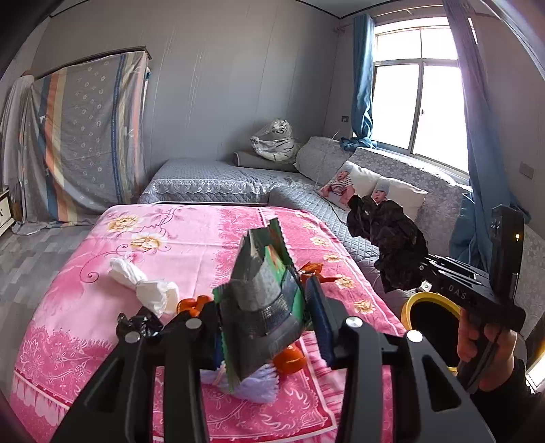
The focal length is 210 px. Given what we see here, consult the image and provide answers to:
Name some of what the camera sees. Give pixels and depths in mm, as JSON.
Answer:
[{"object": "lavender tuft", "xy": [259, 385], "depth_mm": 184}, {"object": "pink-covered table", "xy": [204, 232], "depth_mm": 526}, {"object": "white tissue", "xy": [143, 283], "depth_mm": 283}]

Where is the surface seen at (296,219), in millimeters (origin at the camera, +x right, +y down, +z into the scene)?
(78, -41, 677)

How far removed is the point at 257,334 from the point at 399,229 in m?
0.191

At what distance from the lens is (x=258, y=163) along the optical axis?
2175 millimetres

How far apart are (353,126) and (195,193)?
1.635 metres

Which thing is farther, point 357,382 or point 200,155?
point 200,155

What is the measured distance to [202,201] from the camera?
4.776 ft

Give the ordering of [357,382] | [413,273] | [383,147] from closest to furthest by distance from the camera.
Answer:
[357,382]
[413,273]
[383,147]

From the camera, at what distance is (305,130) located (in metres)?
2.487

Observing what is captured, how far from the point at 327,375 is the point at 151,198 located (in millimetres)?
1475

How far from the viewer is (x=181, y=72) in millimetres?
1631

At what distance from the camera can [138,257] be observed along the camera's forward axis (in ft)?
1.258

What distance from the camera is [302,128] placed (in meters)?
2.468

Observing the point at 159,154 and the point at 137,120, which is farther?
the point at 159,154

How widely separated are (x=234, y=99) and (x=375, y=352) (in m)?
2.539

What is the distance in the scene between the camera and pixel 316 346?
0.277 metres

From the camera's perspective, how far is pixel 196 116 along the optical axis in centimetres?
195.7

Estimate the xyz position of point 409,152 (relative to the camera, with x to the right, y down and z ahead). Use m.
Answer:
(1.286, -0.748, 1.556)
